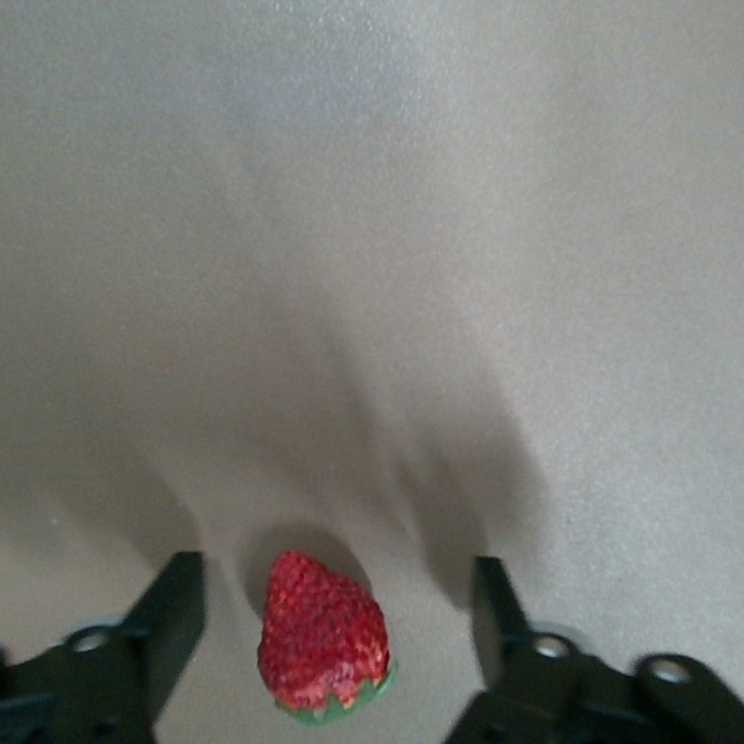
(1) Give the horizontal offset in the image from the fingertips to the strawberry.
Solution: 0.2 cm to the left
